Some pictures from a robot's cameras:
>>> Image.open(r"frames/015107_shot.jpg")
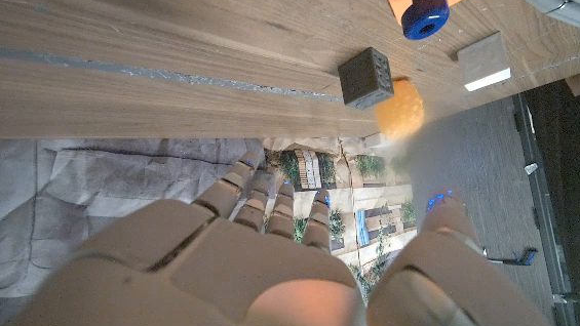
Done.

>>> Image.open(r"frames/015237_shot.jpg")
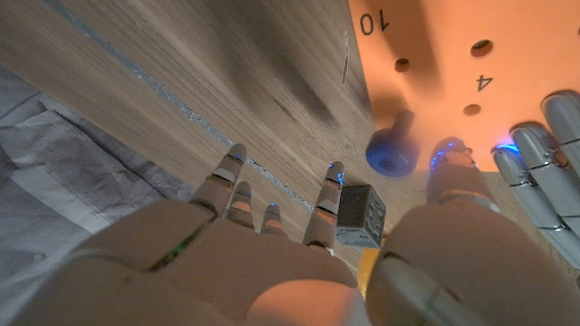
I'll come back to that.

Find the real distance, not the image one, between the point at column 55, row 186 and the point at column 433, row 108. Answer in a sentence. The 3D distance between the point at column 55, row 186 and the point at column 433, row 108 comes to 521 mm.
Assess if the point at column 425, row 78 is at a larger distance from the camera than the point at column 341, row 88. no
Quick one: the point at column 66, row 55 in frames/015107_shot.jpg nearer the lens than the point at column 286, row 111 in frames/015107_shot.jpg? yes
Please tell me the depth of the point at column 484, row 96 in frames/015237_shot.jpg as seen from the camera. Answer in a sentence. Along the camera's viewing axis, the point at column 484, row 96 in frames/015237_shot.jpg is 135 mm out.
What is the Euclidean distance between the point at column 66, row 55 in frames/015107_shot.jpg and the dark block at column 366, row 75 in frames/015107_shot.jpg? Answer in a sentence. The point at column 66, row 55 in frames/015107_shot.jpg and the dark block at column 366, row 75 in frames/015107_shot.jpg sit about 311 mm from each other.
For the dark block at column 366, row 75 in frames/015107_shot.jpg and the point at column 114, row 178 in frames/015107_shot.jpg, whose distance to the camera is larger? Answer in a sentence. Of the dark block at column 366, row 75 in frames/015107_shot.jpg and the point at column 114, row 178 in frames/015107_shot.jpg, the one sitting further away is the point at column 114, row 178 in frames/015107_shot.jpg.
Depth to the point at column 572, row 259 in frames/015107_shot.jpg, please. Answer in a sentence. Looking through the camera, the point at column 572, row 259 in frames/015107_shot.jpg is about 1624 mm away.
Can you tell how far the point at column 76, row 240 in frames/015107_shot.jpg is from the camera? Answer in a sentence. As far as I can tell, the point at column 76, row 240 in frames/015107_shot.jpg is 385 mm from the camera.
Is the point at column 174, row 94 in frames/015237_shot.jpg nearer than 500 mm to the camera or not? yes
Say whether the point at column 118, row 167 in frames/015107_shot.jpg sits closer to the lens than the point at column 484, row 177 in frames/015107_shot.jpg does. yes
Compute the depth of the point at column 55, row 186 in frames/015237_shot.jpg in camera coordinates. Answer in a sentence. The distance from the camera to the point at column 55, row 186 in frames/015237_shot.jpg comes out to 376 mm.
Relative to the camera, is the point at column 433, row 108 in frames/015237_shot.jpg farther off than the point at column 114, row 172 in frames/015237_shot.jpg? no
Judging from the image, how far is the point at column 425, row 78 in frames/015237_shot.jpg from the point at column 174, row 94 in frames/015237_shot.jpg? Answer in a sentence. A string stretched from the point at column 425, row 78 in frames/015237_shot.jpg to the point at column 174, row 94 in frames/015237_shot.jpg would measure 246 mm.
